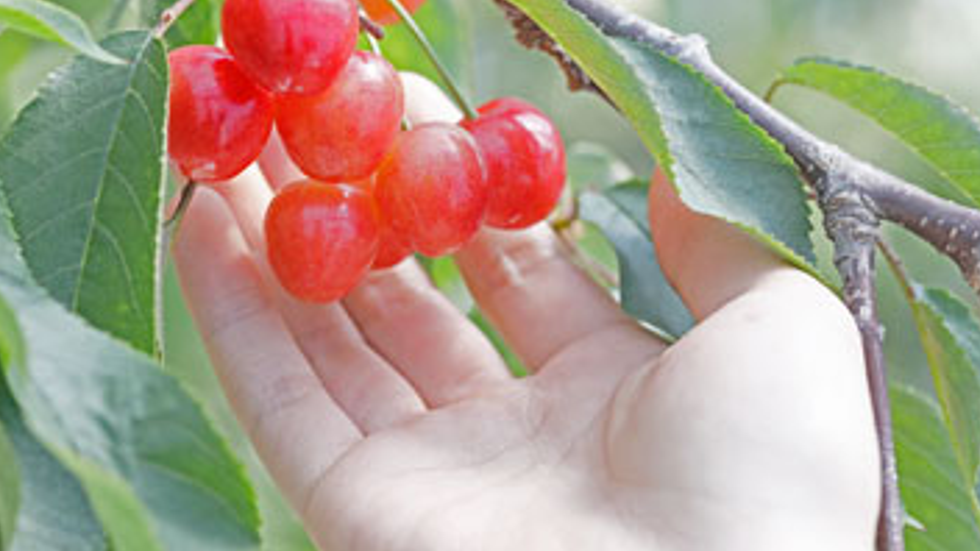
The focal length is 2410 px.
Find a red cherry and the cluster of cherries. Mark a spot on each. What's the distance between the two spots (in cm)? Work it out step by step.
Red cherry: pixel (290, 26), depth ≈ 36.6 cm
Cluster of cherries: pixel (346, 137), depth ≈ 38.5 cm
Difference across the image ≈ 1.8 cm
Depth difference = 38.5 - 36.6 = 1.9 cm
Distance = √(difference across the image² + depth difference²) = √(1.8² + 1.9²) = 2.6 cm
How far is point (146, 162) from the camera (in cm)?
36.0
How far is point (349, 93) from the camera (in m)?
0.383
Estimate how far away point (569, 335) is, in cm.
44.7
